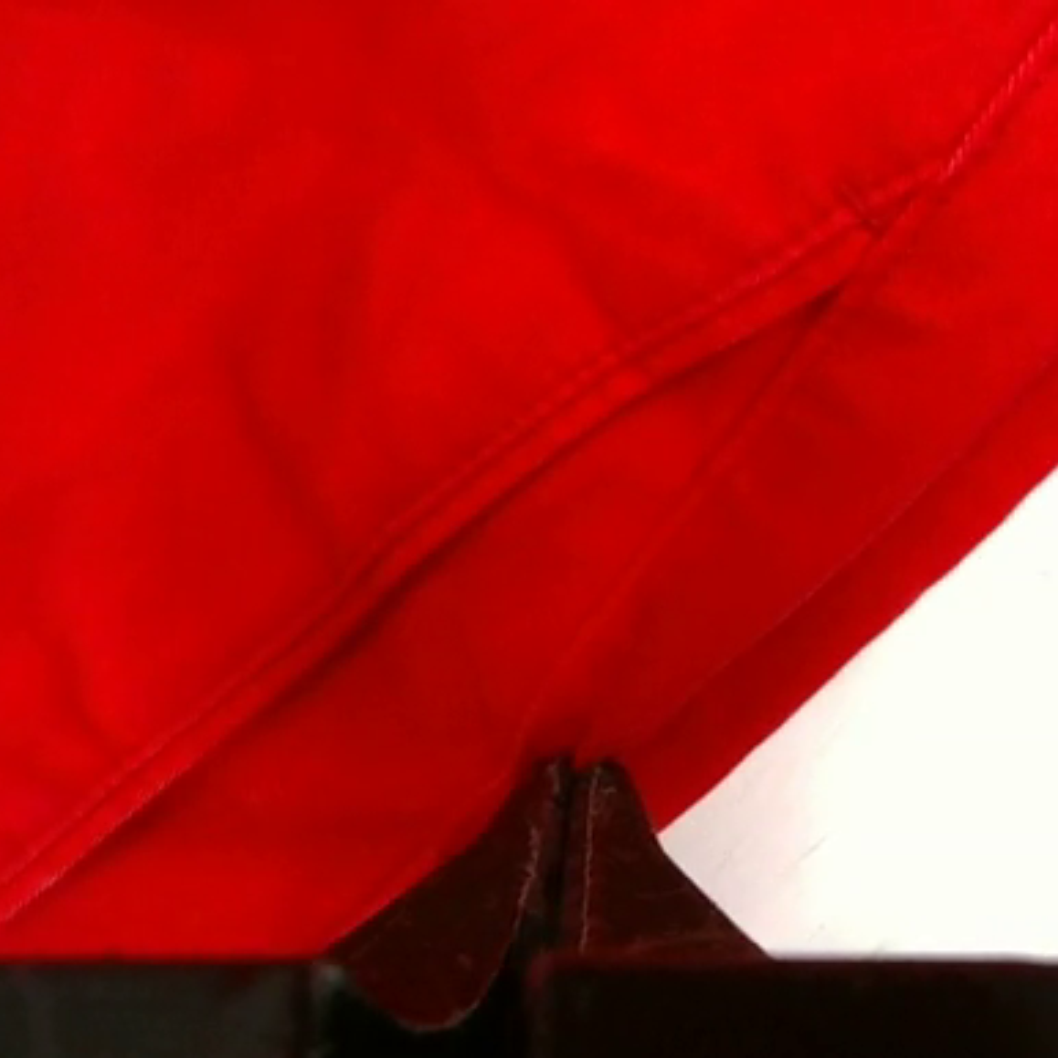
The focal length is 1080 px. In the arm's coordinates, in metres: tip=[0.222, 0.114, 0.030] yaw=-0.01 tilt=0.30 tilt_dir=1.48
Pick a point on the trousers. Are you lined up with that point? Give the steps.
Trousers: at (316, 412)
Where the gripper would land: (583, 740)
Offset right in the image: about -0.034 m
Offset up in the image: about 0.048 m
Image right, in the arm's axes = (cos(yaw), sin(yaw)) = (cos(-0.01), sin(-0.01)) = (1.000, -0.010)
Image up, in the arm's axes = (-sin(yaw), cos(yaw)) = (0.010, 1.000)
Move = offset right * image right + offset up * image up = -0.034 * (1.000, -0.010) + 0.048 * (0.010, 1.000) = (-0.034, 0.048) m
Target = tip + move = (0.222, 0.114) + (-0.034, 0.048) = (0.188, 0.162) m
Distance to move = sqrt((-0.034)^2 + 0.048^2) = 0.059 m
Lined up (within 0.02 m)? 0.059 >= 0.02, so no
